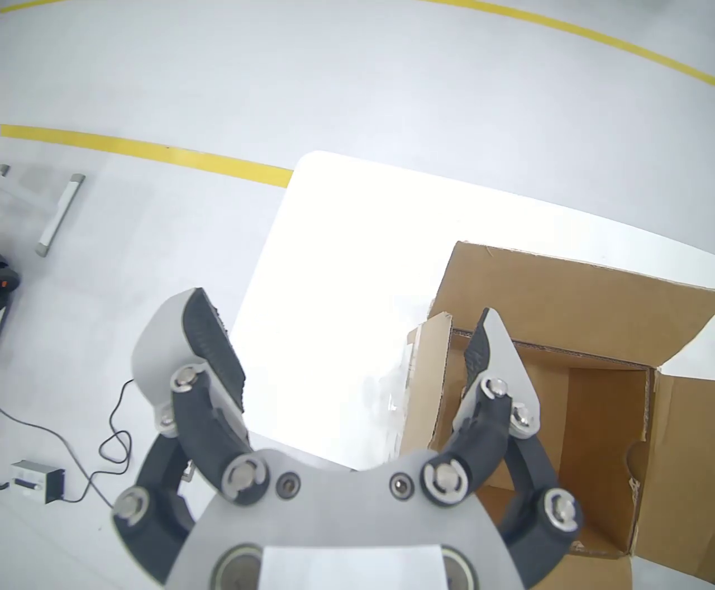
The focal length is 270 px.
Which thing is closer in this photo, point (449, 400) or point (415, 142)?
point (449, 400)

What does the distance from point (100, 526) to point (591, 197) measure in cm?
124.7

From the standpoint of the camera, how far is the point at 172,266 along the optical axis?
1.867 feet

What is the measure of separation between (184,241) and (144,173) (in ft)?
0.775

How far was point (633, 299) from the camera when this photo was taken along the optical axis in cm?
26.0

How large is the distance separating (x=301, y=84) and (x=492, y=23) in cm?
60.8

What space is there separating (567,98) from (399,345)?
797mm

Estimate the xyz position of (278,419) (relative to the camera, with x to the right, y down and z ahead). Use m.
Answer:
(-0.127, 0.221, 0.482)

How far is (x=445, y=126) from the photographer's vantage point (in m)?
0.639

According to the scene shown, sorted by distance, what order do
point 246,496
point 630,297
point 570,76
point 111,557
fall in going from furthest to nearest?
point 570,76 → point 111,557 → point 630,297 → point 246,496

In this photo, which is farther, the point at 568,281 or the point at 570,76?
the point at 570,76

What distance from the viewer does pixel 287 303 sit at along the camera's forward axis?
0.525m

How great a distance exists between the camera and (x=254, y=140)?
64.4 cm

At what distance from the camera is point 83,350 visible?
1.766ft

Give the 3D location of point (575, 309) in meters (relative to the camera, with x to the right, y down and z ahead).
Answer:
(0.252, 0.012, 0.284)

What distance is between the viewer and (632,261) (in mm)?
497

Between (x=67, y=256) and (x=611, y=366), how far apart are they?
108.4 cm

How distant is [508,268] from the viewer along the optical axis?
26.9cm

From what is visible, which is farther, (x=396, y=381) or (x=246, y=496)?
(x=396, y=381)

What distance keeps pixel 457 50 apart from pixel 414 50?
118mm

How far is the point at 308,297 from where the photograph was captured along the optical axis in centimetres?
52.5

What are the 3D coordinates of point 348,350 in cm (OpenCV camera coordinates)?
(0.2, 9.6, 49.9)

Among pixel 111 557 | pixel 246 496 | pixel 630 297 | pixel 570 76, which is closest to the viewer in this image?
pixel 246 496
